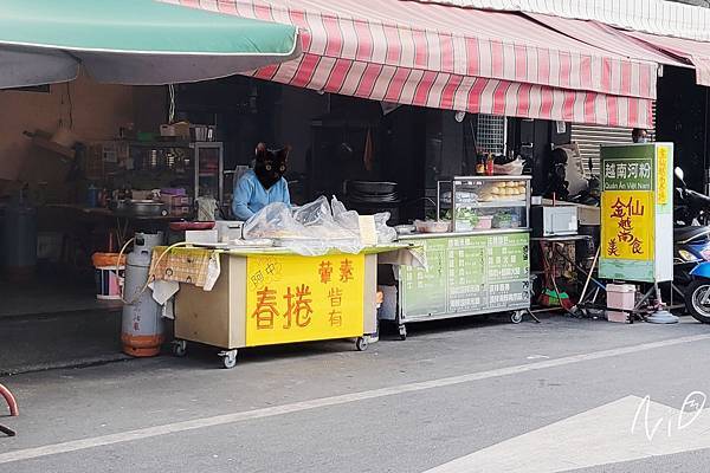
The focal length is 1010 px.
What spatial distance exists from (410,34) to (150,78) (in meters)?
2.16

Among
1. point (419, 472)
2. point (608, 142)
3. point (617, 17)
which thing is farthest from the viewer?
point (608, 142)

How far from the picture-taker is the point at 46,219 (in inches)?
545

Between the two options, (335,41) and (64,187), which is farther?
(64,187)

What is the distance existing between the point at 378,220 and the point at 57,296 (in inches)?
174

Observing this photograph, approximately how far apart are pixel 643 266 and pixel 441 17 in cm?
350

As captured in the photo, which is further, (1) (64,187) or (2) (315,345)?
(1) (64,187)

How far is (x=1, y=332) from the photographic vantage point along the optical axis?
9.31 m

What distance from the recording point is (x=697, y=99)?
14.6 meters

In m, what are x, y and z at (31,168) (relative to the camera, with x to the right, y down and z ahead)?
(-4.54, -0.95, 14.13)

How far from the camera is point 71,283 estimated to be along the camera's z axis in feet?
41.7

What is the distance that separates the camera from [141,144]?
13164 mm

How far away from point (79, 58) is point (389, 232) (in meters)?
3.23

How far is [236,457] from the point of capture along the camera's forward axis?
5.67m

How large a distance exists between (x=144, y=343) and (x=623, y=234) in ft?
17.6

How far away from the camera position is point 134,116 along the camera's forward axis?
14992 millimetres

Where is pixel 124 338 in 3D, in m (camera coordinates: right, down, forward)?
(-1.94, 0.86, 8.51)

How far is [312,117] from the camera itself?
537 inches

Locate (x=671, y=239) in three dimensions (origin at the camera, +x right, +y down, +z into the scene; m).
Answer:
(3.39, 0.03, 10.78)

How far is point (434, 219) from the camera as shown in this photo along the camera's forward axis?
10.4 m

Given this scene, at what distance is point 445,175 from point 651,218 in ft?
7.64

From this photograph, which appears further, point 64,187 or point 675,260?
point 64,187

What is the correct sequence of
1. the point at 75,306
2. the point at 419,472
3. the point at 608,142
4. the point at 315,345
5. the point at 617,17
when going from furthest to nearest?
the point at 608,142 → the point at 617,17 → the point at 75,306 → the point at 315,345 → the point at 419,472
